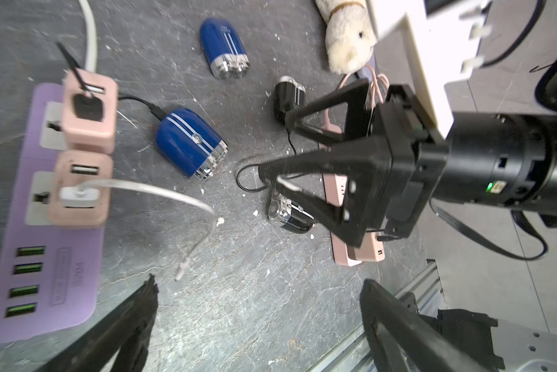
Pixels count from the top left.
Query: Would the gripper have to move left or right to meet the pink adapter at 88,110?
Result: From what I can see, left.
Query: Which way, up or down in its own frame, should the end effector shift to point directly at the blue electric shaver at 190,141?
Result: It's up.
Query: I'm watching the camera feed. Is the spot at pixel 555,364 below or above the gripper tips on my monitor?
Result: In the 2D image, the spot at pixel 555,364 is below the gripper tips.
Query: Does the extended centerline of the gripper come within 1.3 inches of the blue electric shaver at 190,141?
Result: No
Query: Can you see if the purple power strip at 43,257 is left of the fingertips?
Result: Yes
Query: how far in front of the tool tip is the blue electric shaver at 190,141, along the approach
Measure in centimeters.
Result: Something like 13.8 centimeters.
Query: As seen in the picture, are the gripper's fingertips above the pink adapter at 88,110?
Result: No.
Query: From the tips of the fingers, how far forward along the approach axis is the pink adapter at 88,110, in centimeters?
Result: 5.8 centimeters ahead.
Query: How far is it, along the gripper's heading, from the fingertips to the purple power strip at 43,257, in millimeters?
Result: 36 millimeters more.
